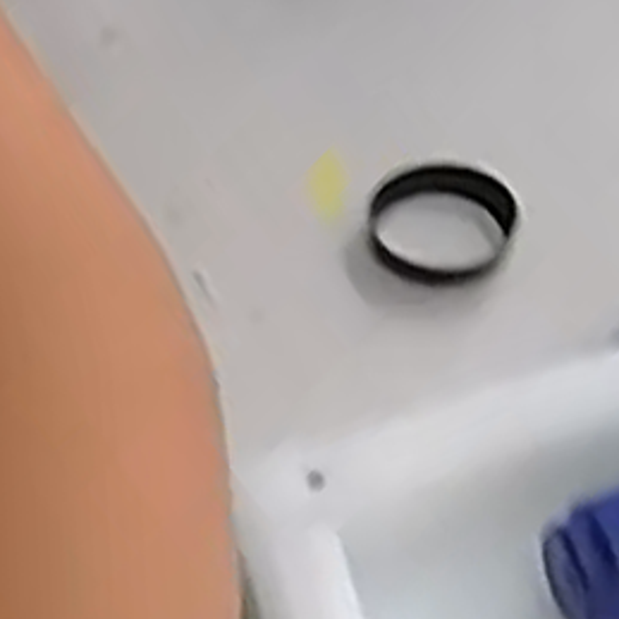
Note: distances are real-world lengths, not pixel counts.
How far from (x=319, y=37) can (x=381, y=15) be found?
0.086ft

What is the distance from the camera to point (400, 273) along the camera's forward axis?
463 millimetres

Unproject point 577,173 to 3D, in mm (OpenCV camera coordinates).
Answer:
(96, -49, 571)

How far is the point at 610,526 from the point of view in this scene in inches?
13.58

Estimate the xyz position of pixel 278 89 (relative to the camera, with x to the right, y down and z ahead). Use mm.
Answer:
(-12, -86, 623)

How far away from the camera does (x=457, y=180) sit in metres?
0.486

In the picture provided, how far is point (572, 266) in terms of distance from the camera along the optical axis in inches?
21.64

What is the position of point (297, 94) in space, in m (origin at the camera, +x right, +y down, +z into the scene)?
(-0.005, -0.083, 0.621)

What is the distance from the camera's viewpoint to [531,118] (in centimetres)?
58.3

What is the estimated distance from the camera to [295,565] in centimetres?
34.4

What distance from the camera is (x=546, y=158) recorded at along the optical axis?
0.575m

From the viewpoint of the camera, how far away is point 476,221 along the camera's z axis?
48.3 cm

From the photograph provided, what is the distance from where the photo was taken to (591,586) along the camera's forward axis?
0.348 m
